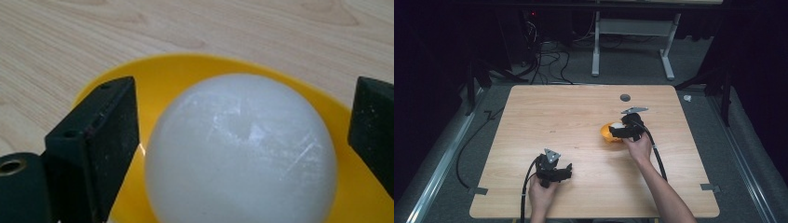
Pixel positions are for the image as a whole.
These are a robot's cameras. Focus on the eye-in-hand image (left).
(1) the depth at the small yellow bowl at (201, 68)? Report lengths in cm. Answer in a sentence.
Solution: From the lens, the small yellow bowl at (201, 68) is about 13.6 centimeters away.
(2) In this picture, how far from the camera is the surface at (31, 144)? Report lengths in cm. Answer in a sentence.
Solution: The distance from the camera to the surface at (31, 144) is 18.6 centimeters.
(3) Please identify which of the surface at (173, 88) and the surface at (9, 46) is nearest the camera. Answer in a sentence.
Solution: For the surface at (173, 88) versus the surface at (9, 46), closer to the camera is the surface at (173, 88).
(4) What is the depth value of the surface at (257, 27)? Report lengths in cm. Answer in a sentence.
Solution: From the lens, the surface at (257, 27) is about 20.4 centimeters away.
